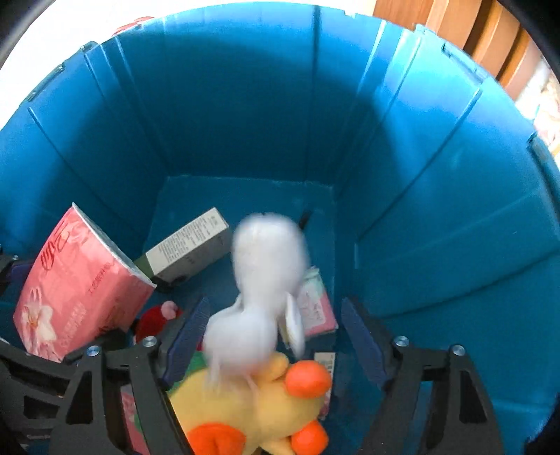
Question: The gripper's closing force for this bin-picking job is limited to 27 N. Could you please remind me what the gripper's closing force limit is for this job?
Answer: The closing force limit is 27 N.

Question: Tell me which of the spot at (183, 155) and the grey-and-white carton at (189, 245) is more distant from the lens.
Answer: The spot at (183, 155)

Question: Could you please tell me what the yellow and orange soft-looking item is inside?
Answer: It is inside a blue bin.

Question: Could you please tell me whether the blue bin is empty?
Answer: No, the blue bin has several items in it.

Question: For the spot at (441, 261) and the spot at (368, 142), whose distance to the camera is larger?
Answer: The spot at (368, 142)

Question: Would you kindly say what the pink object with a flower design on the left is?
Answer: A pink box or packet

